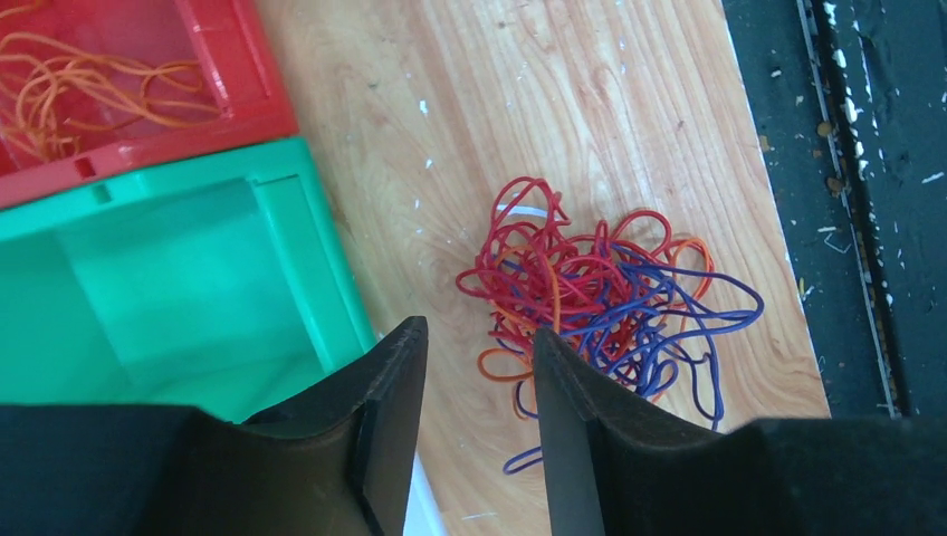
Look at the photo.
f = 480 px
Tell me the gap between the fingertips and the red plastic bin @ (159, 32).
0.22 m.
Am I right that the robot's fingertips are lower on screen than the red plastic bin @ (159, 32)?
Yes.
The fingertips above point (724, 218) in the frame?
No.
